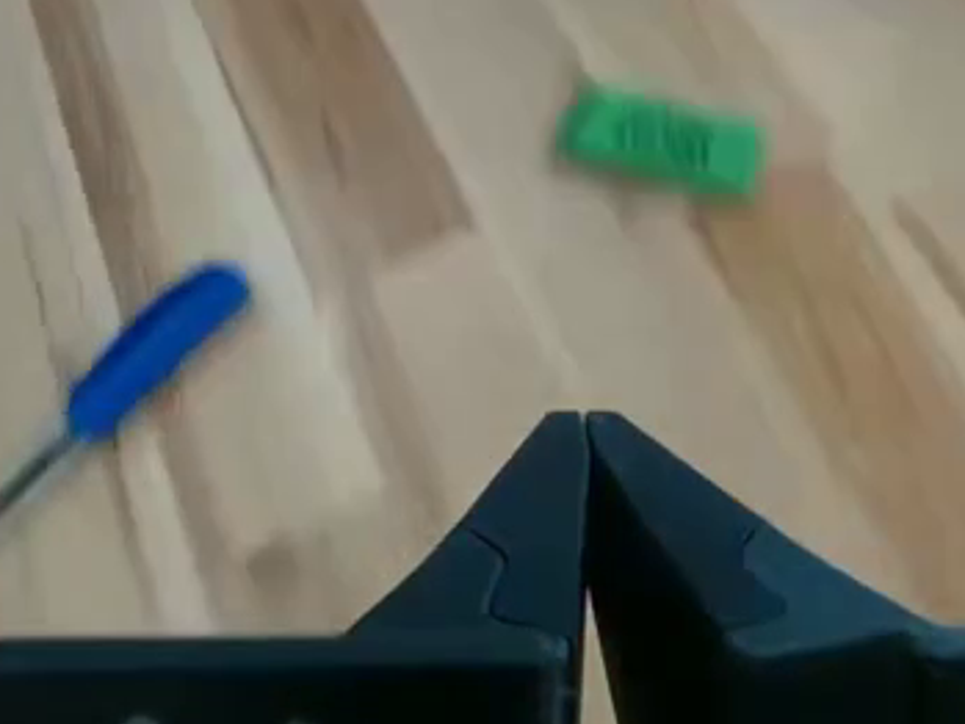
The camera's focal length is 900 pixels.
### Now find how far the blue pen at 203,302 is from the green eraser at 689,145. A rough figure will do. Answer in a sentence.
I'd say 122 mm.

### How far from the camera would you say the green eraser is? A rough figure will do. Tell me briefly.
Estimated at 219 mm.

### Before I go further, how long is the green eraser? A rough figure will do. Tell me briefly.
Approximately 49 mm.

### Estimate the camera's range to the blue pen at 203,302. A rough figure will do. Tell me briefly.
206 mm, roughly.

